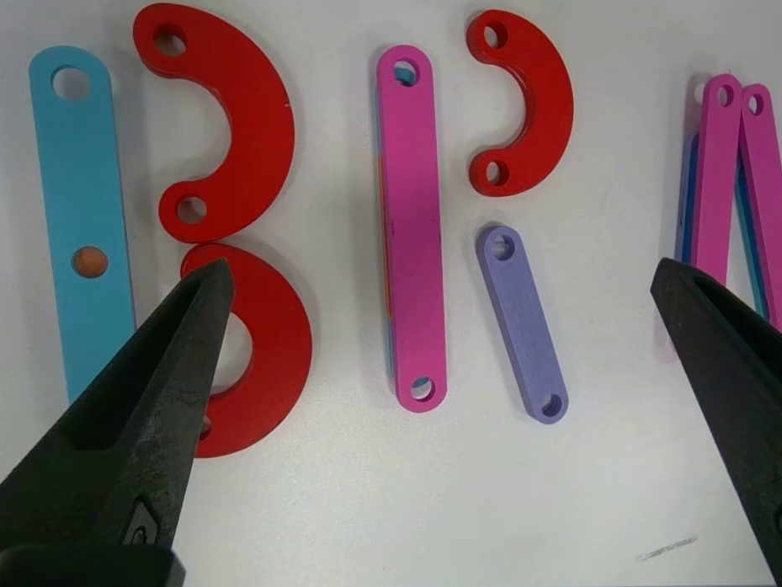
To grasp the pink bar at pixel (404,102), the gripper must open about 2 cm.
